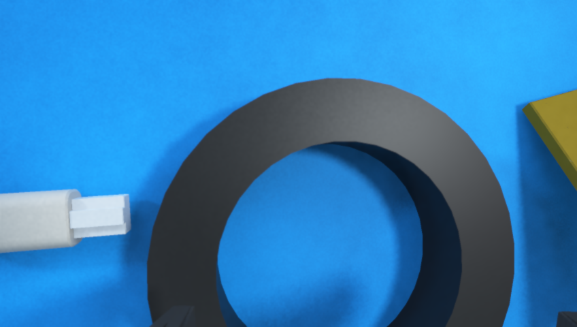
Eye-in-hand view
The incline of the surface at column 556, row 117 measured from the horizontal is 27°.
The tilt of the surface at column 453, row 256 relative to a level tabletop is 90°.
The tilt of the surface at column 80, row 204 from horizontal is 0°.
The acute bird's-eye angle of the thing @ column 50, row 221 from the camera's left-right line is 3°.
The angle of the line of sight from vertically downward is 10°.
